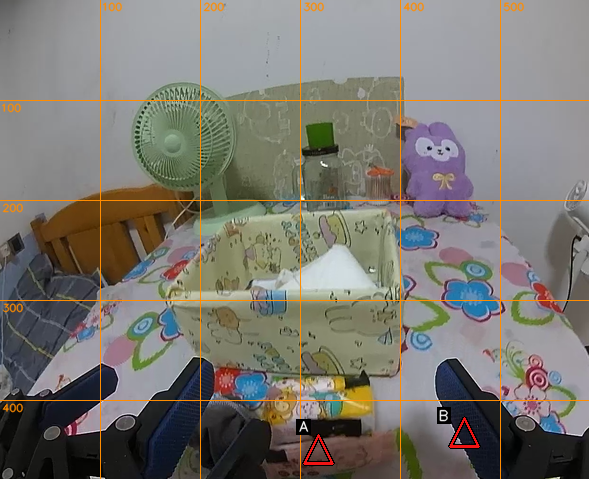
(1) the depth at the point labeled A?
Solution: 14.9cm.
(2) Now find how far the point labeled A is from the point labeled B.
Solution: 11.5cm.
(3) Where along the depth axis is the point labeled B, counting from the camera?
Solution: 6.9cm.
